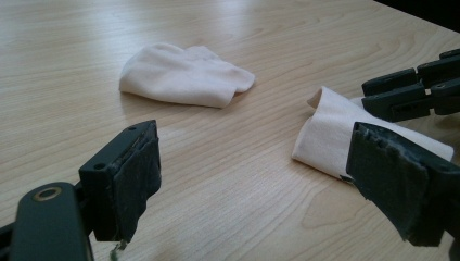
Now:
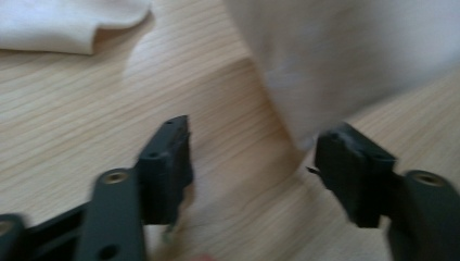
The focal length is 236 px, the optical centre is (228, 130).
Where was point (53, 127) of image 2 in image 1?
[212, 154]
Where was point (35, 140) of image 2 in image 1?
[203, 162]
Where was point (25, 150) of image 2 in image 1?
[199, 168]
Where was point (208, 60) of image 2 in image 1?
[301, 115]
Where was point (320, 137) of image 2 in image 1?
on the gripper
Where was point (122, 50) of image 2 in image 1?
[240, 106]
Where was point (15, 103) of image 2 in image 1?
[183, 137]
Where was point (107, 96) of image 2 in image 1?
[241, 135]
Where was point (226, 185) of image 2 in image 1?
[339, 199]
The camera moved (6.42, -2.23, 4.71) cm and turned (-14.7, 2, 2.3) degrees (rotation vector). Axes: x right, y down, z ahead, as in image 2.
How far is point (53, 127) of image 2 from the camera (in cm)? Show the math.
Same point in image 1: (212, 154)
Lens distortion: small
With the camera's turn undone = (212, 154) rotated by (14.7, -2, -2.3) degrees = (203, 94)
Shift in x = 203 - 53 = 150 px
Pixels from centre = 203 - 228 = -25 px
Depth = (focal length · move right - pixels from centre · move ahead) / shift = (236 · 6.42 - (-25) · 4.71) / 150 = (1515.12 - (-117.75)) / 150 = 1632.87 / 150 = 10.9 cm
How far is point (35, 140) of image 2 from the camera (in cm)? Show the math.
Same point in image 1: (203, 162)
Lens distortion: small
With the camera's turn undone = (203, 162) rotated by (14.7, -2, -2.3) degrees = (195, 102)
Shift in x = 195 - 35 = 160 px
Pixels from centre = 195 - 228 = -33 px
Depth = (focal length · move right - pixels from centre · move ahead) / shift = (236 · 6.42 - (-33) · 4.71) / 160 = (1515.12 - (-155.43)) / 160 = 1670.55 / 160 = 10.4 cm
